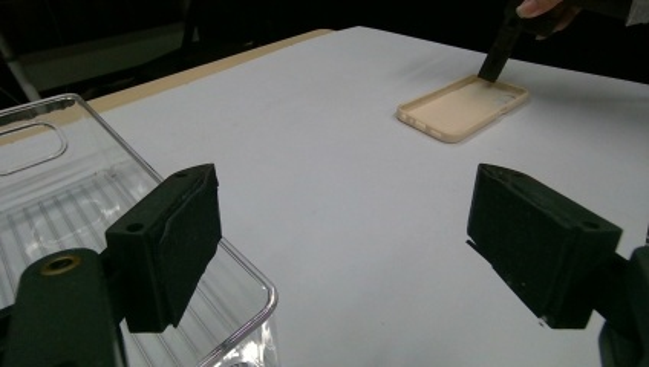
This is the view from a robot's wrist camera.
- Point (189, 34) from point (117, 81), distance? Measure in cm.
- 120.2 cm.
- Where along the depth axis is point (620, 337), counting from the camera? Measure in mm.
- 62 mm.
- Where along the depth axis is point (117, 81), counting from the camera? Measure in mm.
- 1775 mm.
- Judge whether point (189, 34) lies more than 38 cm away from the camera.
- Yes.
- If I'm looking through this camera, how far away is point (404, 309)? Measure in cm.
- 20.0 cm.
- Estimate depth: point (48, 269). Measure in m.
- 0.065 m.
